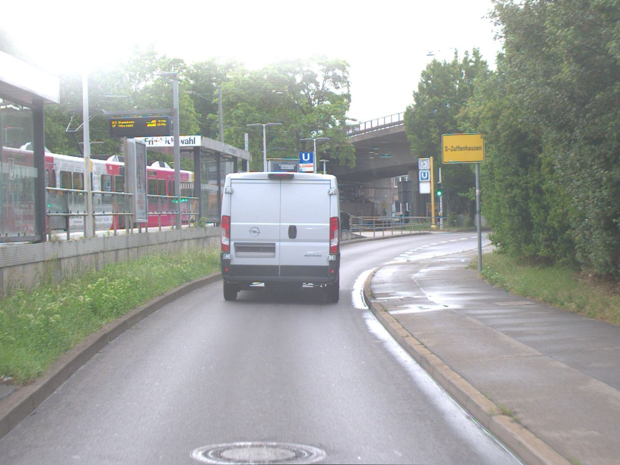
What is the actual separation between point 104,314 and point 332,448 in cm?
797

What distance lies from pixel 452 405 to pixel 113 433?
3.02m

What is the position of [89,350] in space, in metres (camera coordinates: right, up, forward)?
(-2.23, -1.18, 13.41)

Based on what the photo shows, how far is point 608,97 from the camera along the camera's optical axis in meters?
18.5

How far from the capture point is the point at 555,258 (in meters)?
26.1

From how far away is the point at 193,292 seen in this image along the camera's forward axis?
23967 millimetres

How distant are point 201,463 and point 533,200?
1869cm

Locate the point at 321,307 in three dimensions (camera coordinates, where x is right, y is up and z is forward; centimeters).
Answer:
(20, -123, 2188)

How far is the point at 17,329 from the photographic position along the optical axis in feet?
40.9

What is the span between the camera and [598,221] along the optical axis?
21020mm

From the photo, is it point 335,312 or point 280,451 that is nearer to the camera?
point 280,451

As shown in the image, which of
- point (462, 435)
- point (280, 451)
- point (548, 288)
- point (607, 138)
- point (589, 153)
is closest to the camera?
point (280, 451)

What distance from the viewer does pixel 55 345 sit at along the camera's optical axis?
12129mm

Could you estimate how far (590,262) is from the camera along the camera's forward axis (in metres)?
21.5

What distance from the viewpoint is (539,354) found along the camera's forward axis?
13.0m

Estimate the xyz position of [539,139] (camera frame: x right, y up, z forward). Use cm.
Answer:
(454, 183, 2631)

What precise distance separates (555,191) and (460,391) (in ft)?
44.6

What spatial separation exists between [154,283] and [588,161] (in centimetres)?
711

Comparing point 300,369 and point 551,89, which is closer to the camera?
point 300,369

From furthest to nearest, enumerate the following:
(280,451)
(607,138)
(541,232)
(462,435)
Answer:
1. (541,232)
2. (607,138)
3. (462,435)
4. (280,451)

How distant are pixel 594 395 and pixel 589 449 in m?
2.33

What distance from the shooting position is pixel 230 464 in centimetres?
808

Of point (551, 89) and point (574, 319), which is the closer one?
point (574, 319)
